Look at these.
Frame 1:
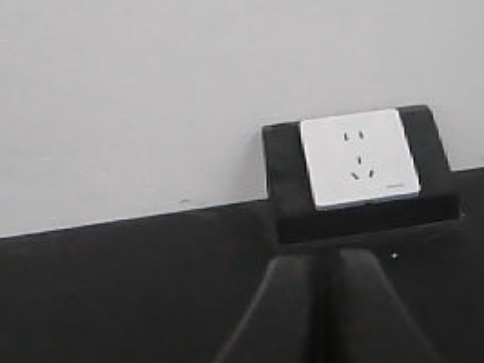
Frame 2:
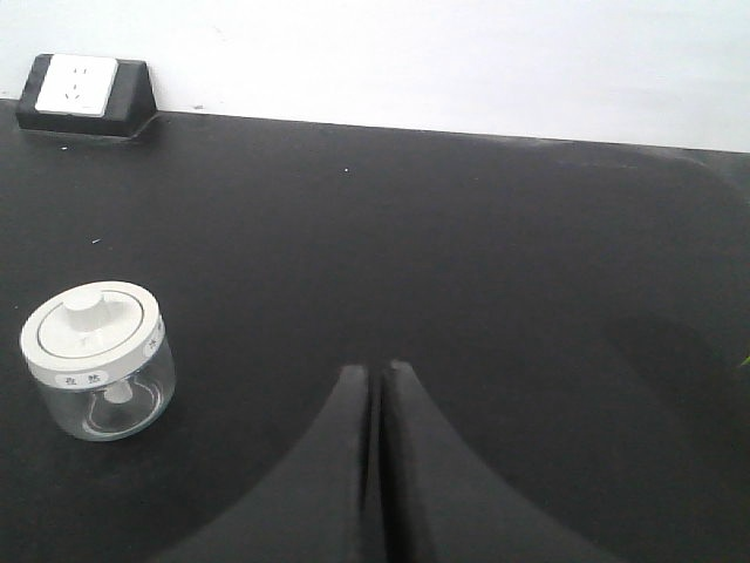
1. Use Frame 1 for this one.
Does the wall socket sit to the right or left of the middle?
right
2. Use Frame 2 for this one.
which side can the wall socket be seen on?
left
